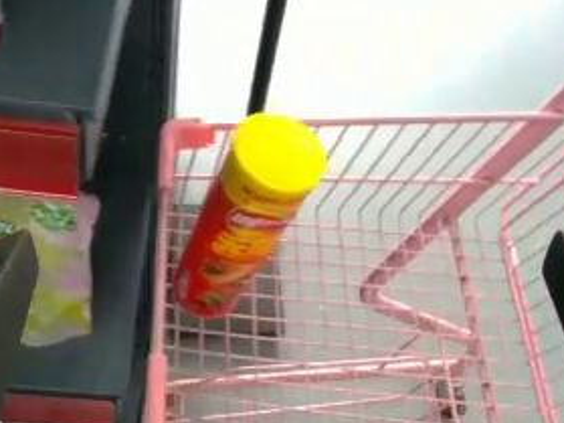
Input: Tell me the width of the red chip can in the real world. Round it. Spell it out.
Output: six centimetres
